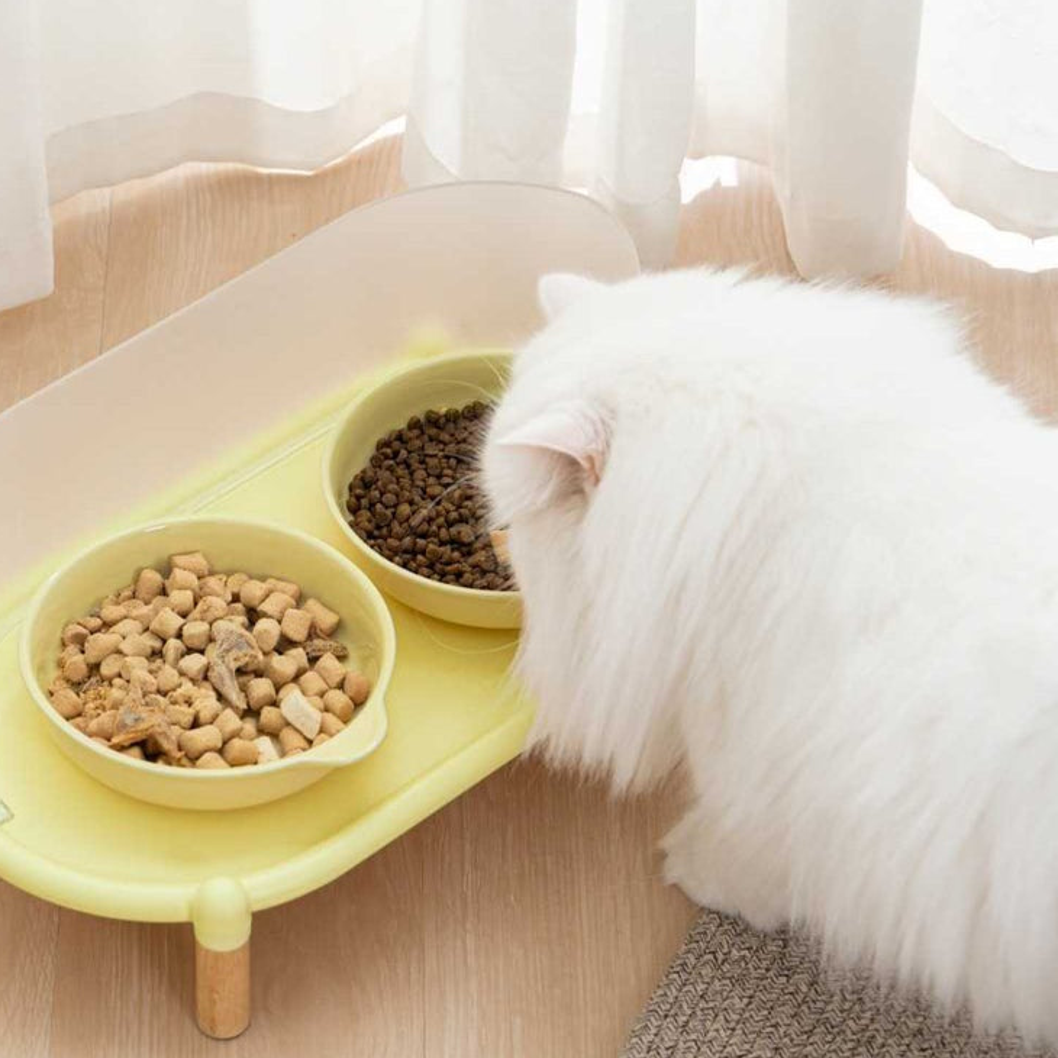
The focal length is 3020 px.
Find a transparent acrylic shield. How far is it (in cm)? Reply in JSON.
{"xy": [228, 397], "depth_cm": 120.5}
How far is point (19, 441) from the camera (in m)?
1.116
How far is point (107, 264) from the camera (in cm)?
137.3
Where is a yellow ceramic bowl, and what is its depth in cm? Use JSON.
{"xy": [225, 557], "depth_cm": 116.6}
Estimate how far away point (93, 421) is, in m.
1.152
